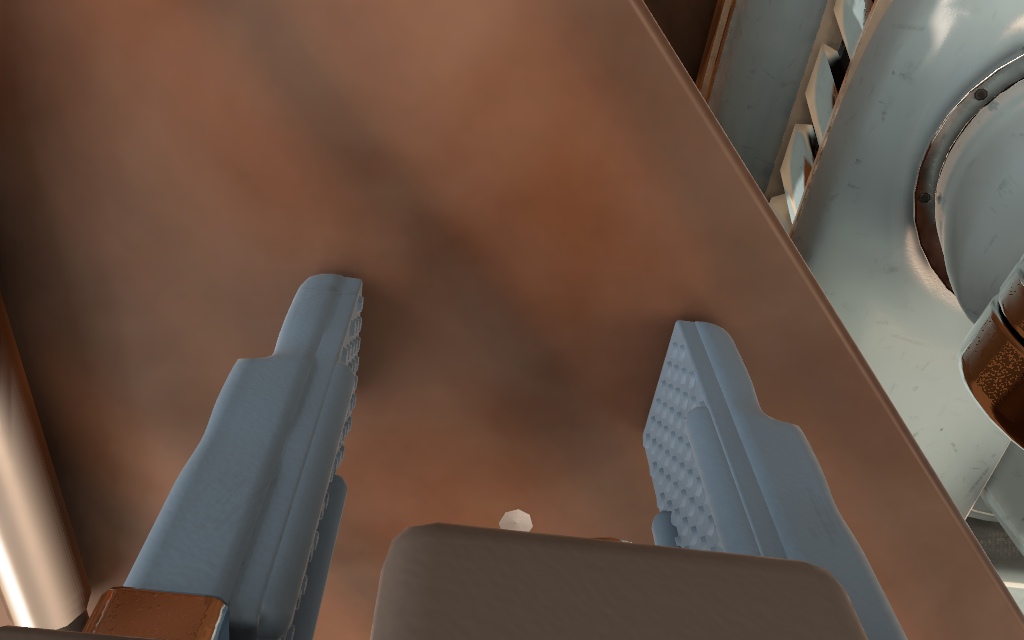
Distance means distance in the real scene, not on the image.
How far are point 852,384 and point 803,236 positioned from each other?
0.359 metres

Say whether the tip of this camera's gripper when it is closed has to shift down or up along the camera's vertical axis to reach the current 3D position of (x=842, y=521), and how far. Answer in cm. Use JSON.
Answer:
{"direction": "down", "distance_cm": 1.9}

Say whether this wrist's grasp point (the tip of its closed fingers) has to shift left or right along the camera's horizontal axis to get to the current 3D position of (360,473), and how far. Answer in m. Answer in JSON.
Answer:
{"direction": "left", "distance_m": 0.031}

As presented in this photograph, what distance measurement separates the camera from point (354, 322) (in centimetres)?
13.8

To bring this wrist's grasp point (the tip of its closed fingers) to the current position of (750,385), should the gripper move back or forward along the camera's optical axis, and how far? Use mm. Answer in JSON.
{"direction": "back", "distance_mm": 21}

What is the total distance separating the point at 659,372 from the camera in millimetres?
161

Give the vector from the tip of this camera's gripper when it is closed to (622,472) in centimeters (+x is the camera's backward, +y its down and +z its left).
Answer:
(-1.6, 2.4, -2.3)

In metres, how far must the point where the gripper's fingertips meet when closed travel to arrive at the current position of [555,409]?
0.015

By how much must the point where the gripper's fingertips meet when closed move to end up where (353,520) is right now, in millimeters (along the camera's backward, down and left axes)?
(-22, 35, 34)

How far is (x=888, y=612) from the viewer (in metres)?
0.097

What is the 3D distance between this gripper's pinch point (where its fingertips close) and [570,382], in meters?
0.013

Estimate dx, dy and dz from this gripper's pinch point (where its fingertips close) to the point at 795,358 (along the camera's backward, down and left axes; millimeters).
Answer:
(-2, -1, -54)

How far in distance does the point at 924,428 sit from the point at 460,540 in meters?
0.553

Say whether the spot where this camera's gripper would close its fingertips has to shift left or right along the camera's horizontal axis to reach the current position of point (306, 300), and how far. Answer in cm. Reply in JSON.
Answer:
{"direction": "left", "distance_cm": 3.4}

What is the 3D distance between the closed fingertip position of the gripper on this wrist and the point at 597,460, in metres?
0.031

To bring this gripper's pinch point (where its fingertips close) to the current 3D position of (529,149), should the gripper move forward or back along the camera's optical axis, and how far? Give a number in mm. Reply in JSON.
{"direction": "back", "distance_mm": 20}

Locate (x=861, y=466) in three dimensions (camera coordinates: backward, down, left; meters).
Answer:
(-0.174, 0.030, -0.072)

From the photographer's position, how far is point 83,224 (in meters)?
0.145

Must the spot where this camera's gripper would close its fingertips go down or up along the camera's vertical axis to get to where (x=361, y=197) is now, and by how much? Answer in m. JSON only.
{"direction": "up", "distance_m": 0.029}

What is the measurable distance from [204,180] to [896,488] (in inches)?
5.90
